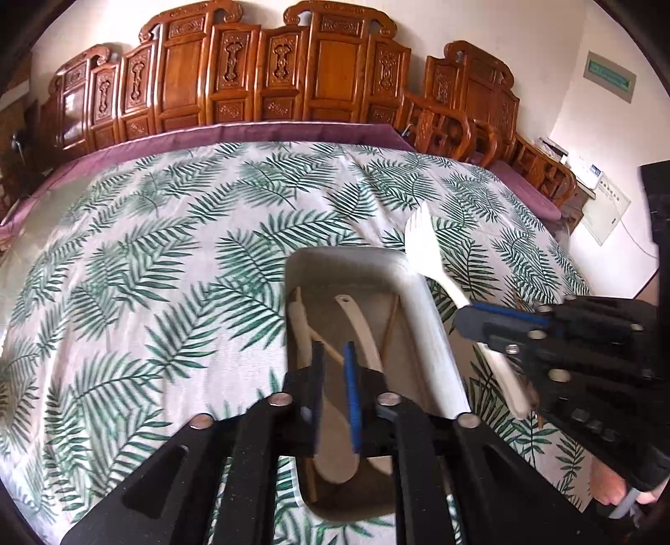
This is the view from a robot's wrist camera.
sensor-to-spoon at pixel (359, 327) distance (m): 0.22
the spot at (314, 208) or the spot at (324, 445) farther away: spot at (314, 208)
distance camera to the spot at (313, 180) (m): 0.40
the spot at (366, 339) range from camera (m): 0.21
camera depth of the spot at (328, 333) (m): 0.23
